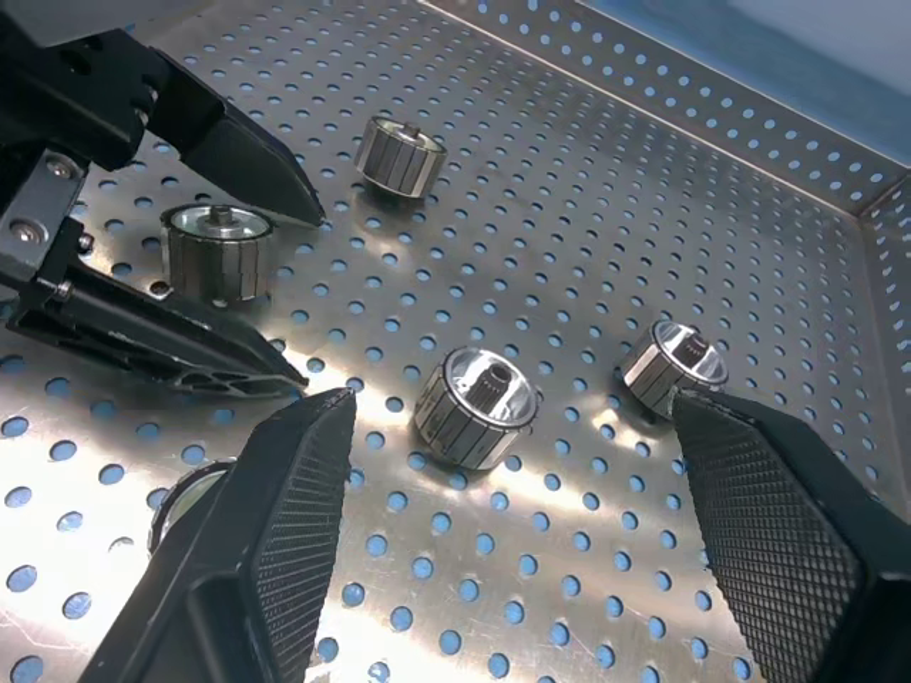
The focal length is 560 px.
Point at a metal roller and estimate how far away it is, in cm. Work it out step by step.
Location: (476, 401)
Opposite edges: (434, 369), (508, 444)
Span in pixels = sqrt((508 - 434)^2 + (444 - 369)^2) = 105 px
Actual span: about 3.3 cm
Distance from the camera = focal length * actual span / span in pixels = 560 * 3.3 / 105 = 17.6 cm
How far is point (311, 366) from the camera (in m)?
0.20
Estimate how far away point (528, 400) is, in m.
0.19
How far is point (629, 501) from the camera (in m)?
0.21
